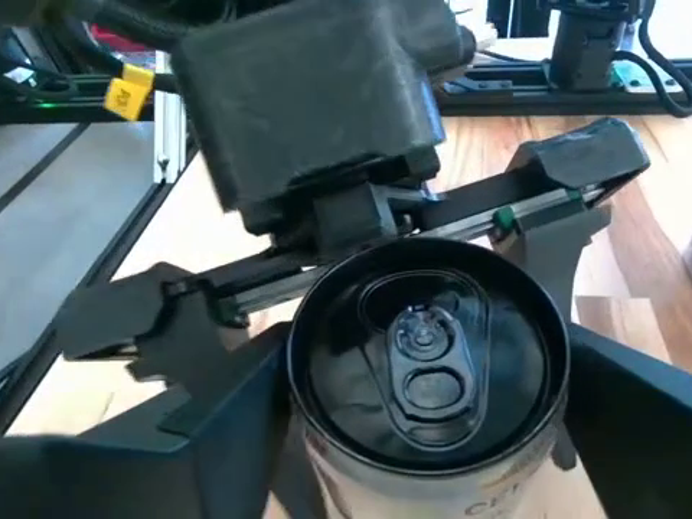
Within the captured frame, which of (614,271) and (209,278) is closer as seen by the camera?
(209,278)

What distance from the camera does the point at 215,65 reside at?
9.1 cm

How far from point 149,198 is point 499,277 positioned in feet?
1.26

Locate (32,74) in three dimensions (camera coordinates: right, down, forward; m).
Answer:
(-0.349, -0.207, 0.552)

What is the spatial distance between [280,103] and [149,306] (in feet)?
0.26

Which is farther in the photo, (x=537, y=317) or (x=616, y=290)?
(x=616, y=290)

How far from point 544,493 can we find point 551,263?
134 mm

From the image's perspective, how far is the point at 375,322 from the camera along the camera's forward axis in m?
0.10

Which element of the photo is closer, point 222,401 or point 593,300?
point 222,401

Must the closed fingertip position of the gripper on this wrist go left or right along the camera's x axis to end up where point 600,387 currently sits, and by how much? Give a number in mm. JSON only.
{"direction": "right", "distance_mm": 26}

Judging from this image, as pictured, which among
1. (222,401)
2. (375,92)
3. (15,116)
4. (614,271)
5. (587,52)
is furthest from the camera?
(15,116)

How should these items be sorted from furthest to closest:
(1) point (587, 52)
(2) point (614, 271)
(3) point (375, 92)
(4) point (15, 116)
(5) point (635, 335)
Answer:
(4) point (15, 116), (1) point (587, 52), (2) point (614, 271), (5) point (635, 335), (3) point (375, 92)

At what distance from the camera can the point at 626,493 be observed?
0.07 m

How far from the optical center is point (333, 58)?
90mm

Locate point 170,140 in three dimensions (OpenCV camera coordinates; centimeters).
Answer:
(-15.5, -10.6, 43.1)

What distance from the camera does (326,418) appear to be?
8.6 cm

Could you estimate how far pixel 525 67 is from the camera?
457 mm

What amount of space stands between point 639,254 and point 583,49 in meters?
0.20

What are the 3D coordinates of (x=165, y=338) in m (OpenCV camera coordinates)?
(-0.052, 0.023, 0.141)

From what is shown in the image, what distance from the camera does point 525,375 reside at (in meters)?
0.09

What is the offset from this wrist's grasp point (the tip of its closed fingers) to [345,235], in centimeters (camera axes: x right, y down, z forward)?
(-2.0, -2.6, 2.6)

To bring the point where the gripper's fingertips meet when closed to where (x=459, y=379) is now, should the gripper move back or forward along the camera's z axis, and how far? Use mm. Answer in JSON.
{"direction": "back", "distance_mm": 23}

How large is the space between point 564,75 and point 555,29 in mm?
42

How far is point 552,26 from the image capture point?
420 millimetres

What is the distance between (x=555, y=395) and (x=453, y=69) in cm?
7.1

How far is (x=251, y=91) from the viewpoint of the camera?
0.300 feet

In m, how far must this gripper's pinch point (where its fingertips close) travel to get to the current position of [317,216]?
0.05
